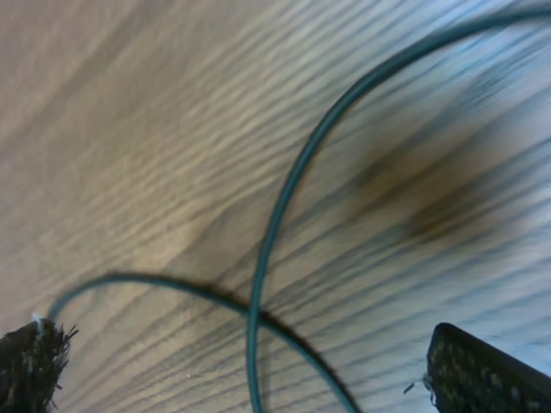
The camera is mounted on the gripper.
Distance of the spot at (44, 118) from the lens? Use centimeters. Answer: Its depth is about 18.5 cm.
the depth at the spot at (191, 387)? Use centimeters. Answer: Looks like 18.2 cm.
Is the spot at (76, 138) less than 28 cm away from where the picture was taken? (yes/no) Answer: Yes.
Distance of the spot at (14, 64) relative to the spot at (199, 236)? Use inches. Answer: Straight line: 5.5 in.
